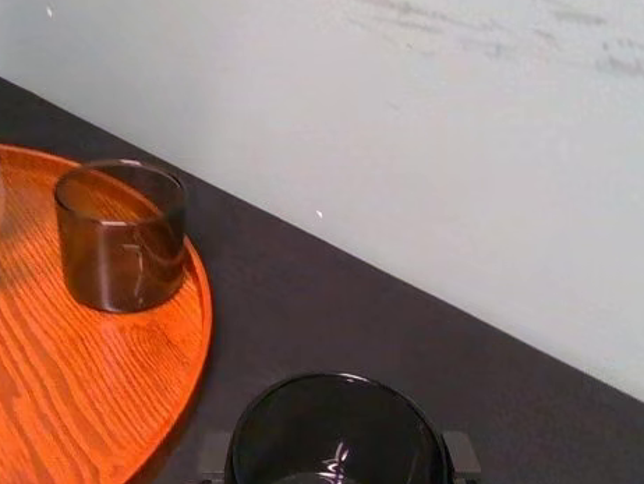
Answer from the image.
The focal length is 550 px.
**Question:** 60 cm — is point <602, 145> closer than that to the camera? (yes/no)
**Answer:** Yes.

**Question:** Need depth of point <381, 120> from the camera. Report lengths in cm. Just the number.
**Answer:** 35.6

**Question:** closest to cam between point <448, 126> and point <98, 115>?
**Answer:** point <448, 126>

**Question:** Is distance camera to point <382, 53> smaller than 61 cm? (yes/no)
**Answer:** Yes.

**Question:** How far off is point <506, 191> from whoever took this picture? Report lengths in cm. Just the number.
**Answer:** 33.0

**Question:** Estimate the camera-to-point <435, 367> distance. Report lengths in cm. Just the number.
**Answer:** 31.2

